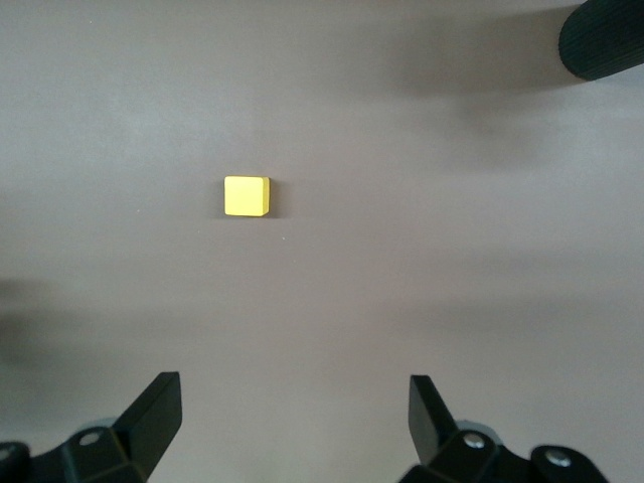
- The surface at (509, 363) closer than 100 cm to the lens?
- yes
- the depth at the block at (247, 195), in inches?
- 20 in
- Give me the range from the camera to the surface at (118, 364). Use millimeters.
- 601 mm
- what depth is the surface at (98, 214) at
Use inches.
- 22 in
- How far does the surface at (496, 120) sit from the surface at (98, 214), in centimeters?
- 57 cm
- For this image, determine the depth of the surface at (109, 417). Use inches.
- 24 in
